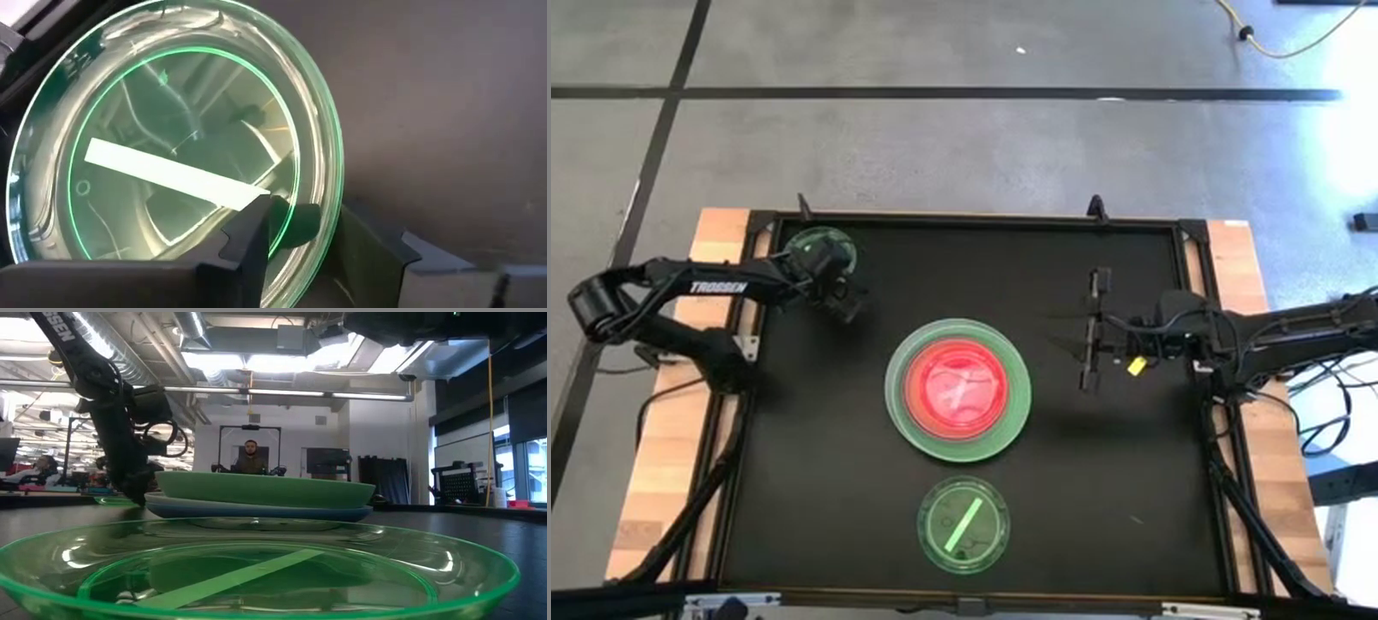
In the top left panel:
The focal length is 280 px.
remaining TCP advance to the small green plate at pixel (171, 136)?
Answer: Approx. 0.032 meters.
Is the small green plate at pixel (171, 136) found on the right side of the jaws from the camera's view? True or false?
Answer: false
